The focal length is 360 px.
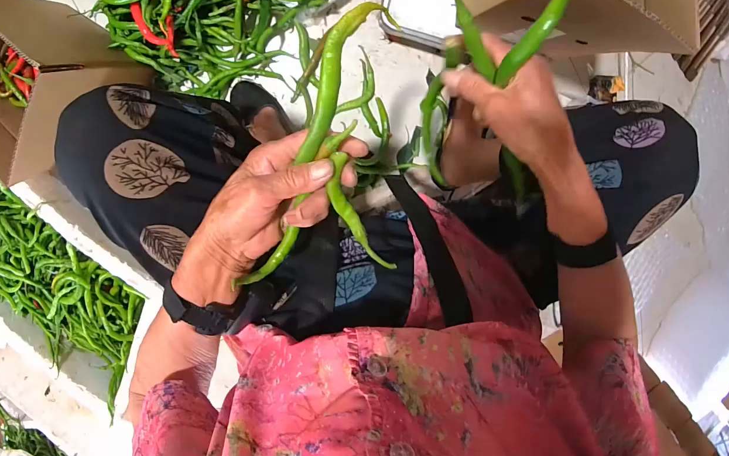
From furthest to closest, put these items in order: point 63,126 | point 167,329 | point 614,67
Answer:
1. point 614,67
2. point 167,329
3. point 63,126

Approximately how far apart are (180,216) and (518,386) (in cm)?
29.6

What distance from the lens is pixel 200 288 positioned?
0.928 feet

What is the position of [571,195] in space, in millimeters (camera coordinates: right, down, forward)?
(153, -20, 233)

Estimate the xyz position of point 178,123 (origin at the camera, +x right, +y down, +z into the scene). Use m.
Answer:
(-0.159, -0.089, 0.271)

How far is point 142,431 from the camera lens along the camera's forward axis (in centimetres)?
21.7

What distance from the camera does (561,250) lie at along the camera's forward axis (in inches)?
14.03

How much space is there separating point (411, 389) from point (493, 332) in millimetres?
90

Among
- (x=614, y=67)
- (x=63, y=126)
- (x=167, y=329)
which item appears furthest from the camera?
(x=614, y=67)

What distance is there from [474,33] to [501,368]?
0.789ft

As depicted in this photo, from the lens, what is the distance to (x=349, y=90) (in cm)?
61.0

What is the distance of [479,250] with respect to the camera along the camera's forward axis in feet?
1.30

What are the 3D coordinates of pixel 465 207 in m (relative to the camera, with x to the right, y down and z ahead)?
(0.117, -0.022, 0.405)

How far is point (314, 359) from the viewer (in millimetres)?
248

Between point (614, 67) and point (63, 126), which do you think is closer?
point (63, 126)

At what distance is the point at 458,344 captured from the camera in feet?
0.83

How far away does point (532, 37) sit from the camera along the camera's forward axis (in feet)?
0.64

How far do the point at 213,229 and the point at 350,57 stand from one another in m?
0.46

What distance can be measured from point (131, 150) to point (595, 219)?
361mm

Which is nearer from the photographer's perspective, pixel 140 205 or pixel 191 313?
pixel 140 205

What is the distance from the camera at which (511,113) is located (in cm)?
23.3

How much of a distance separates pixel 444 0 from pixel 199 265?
51.0 cm
